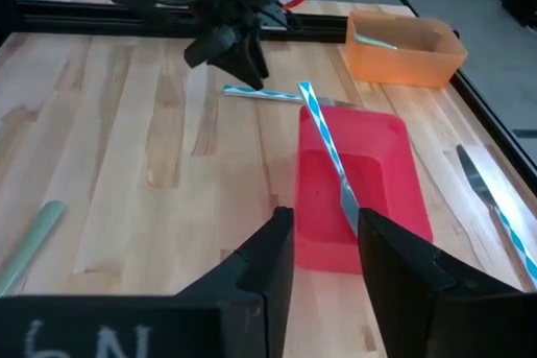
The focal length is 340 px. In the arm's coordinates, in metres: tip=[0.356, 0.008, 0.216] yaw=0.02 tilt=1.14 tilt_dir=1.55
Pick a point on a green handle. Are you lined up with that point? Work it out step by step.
Green handle: at (49, 213)
Where the gripper would land if lowered straight down: below the picture
Gap right in the picture ~ -0.240 m
Gap up in the picture ~ 0.134 m
Picture right, in the arm's axes = (cos(yaw), sin(yaw)) = (cos(0.02), sin(0.02)) = (1.000, 0.020)
Picture up, in the arm's axes = (-sin(yaw), cos(yaw)) = (-0.020, 1.000)
Move = gap right * picture right + gap up * picture up = -0.240 * (1.000, 0.020) + 0.134 * (-0.020, 1.000) = (-0.243, 0.129) m
New position = tip + move = (0.356, 0.008) + (-0.243, 0.129) = (0.113, 0.137) m
Length of the move = sqrt((-0.243)**2 + 0.129**2) = 0.275 m
Lined up (within 0.02 m)? 0.275 >= 0.02, so no
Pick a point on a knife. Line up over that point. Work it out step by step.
Knife: at (478, 186)
Where the gripper would land if lowered straight down: below the picture
Gap right in the picture ~ 0.240 m
Gap up in the picture ~ 0.228 m
Picture right, in the arm's axes = (cos(yaw), sin(yaw)) = (cos(0.02), sin(0.02)) = (1.000, 0.020)
Picture up, in the arm's axes = (-sin(yaw), cos(yaw)) = (-0.020, 1.000)
Move = gap right * picture right + gap up * picture up = 0.240 * (1.000, 0.020) + 0.228 * (-0.020, 1.000) = (0.235, 0.233) m
New position = tip + move = (0.356, 0.008) + (0.235, 0.233) = (0.591, 0.241) m
Length of the move = sqrt(0.235**2 + 0.233**2) = 0.331 m
Lined up before the move (within 0.02 m)? 0.331 >= 0.02, so no
